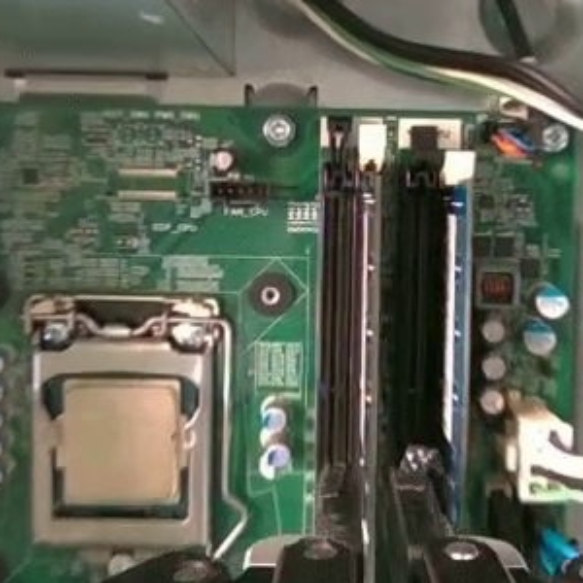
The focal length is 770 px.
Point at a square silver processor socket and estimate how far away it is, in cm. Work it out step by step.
Position in the image: (121, 424)
Edge pixels: (120, 379), (120, 506)
Apparent span = 506 − 379 = 127 px
Real span ≈ 3.3 cm
Distance = focal length × real span / apparent span = 770 × 3.3 / 127 = 20.0 cm
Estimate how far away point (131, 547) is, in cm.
20.1
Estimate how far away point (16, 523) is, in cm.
20.3
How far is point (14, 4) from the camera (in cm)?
12.7
